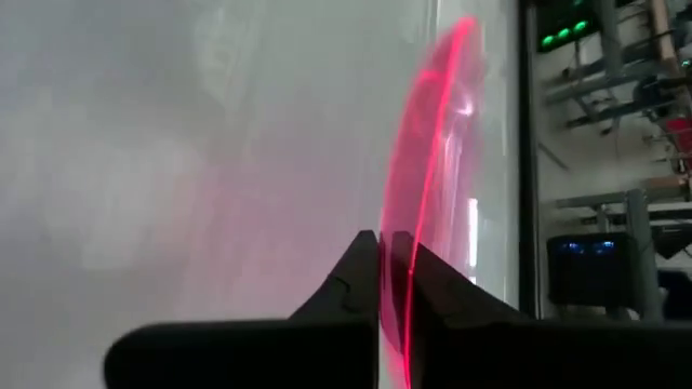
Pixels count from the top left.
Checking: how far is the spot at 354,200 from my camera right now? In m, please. Depth: 0.247 m.
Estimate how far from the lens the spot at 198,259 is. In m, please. 0.173 m.
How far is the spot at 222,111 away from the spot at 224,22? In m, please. Close to 0.055 m.
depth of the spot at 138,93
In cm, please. The spot at 138,93 sits about 16.6 cm away.
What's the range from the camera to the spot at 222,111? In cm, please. It's roughly 19.2 cm from the lens.
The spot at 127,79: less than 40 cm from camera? yep
